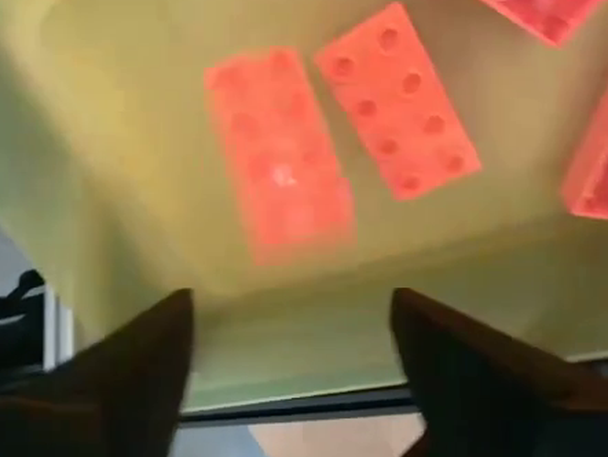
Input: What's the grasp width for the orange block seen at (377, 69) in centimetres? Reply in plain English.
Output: I'd estimate 3.2 cm.
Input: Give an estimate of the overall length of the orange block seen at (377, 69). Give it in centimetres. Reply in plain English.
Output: Looks like 6.4 cm.
